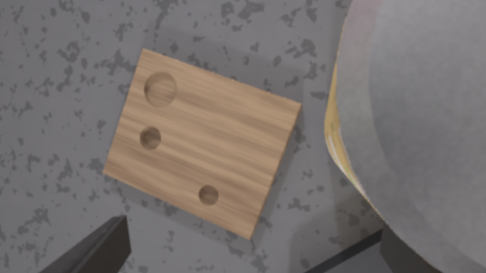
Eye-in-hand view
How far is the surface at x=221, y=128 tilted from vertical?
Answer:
Around 90 deg.
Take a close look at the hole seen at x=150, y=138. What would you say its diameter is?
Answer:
Around 0.5 inches.
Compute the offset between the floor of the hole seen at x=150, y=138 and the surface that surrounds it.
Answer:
Around 0.2 inches.
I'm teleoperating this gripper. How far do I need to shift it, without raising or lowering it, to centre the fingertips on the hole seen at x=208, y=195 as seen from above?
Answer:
Around 1.4 inches.
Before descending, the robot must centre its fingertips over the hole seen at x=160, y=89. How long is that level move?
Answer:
Around 3.7 inches.
